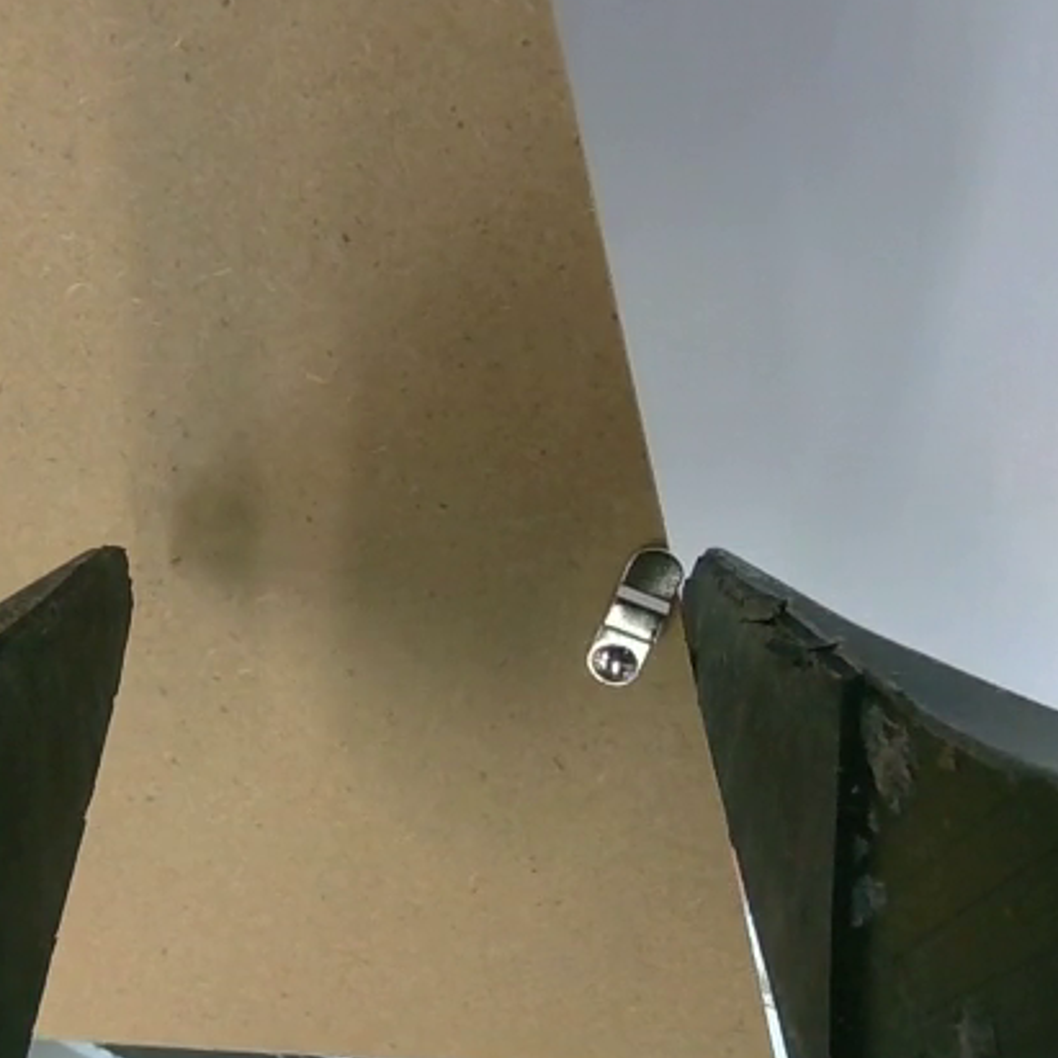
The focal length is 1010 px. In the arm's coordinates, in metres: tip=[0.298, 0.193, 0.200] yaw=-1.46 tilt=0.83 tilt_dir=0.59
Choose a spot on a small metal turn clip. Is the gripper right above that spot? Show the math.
Small metal turn clip: at (631, 621)
Where the gripper would land: (401, 575)
Offset right in the picture: about 0.033 m
Offset up in the picture: about -0.005 m
Picture right, in the arm's axes = (cos(yaw), sin(yaw)) = (cos(-1.46), sin(-1.46)) = (0.111, -0.994)
Picture up, in the arm's axes = (-sin(yaw), cos(yaw)) = (0.994, 0.111)
Move = offset right * picture right + offset up * picture up = 0.033 * (0.111, -0.994) + (-0.005) * (0.994, 0.111) = (-0.001, -0.033) m
New position = tip + move = (0.298, 0.193) + (-0.001, -0.033) = (0.297, 0.160) m
Length of the move = sqrt((-0.001)^2 + (-0.033)^2) = 0.033 m
Lined up (within 0.02 m)? 0.033 >= 0.02, so no
